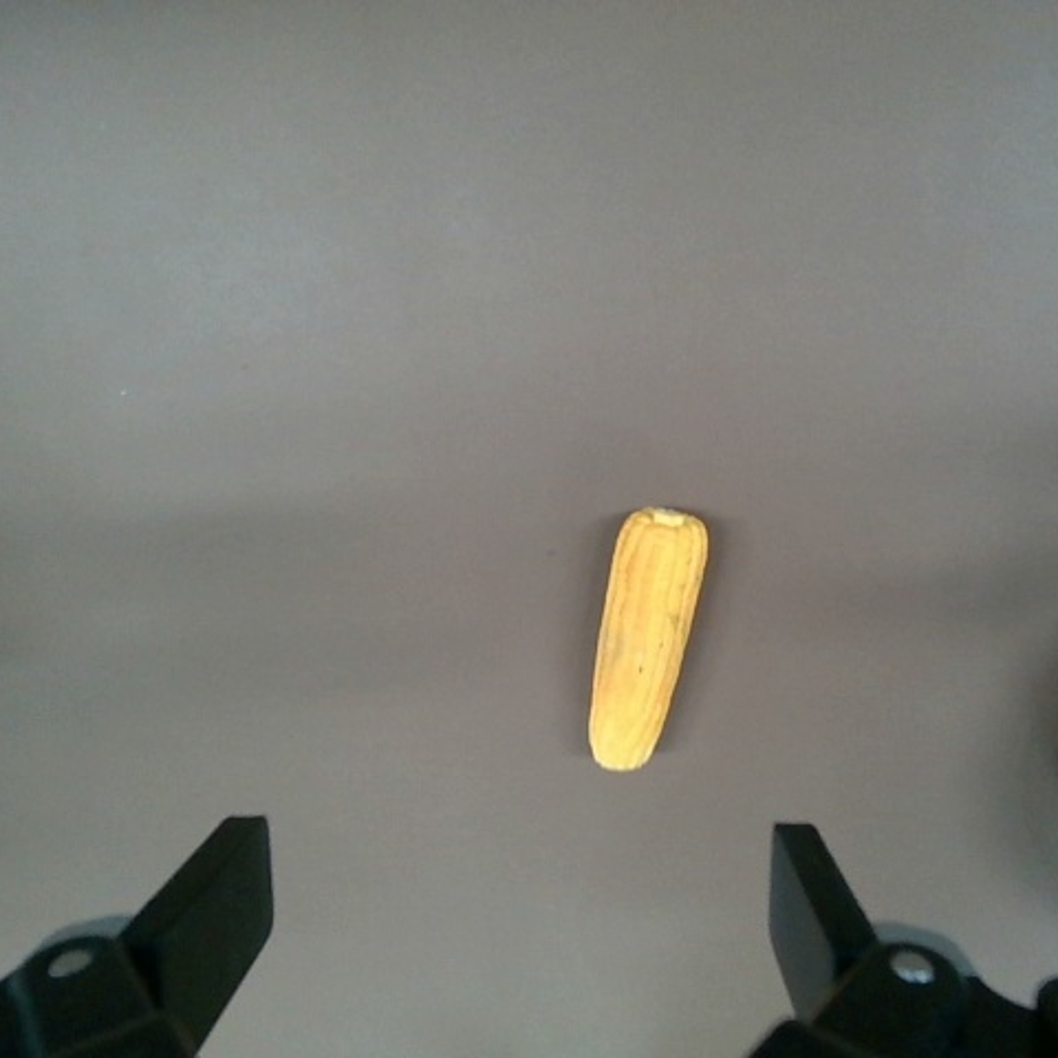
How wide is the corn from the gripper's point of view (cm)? Best guess: 4.8 centimetres.
